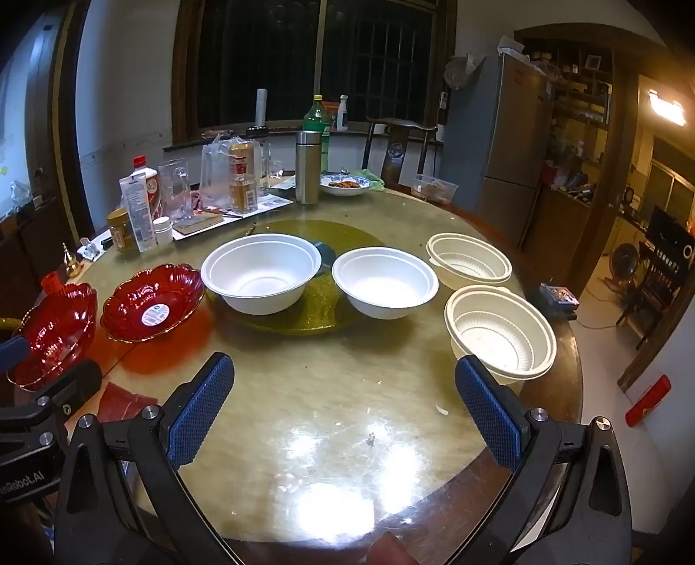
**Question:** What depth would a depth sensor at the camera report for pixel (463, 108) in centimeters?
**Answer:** It's roughly 133.4 cm from the lens.

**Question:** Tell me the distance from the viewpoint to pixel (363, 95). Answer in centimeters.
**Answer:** 150.5 cm.

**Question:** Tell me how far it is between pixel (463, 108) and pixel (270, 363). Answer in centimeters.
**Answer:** Best guess: 182.2 cm.

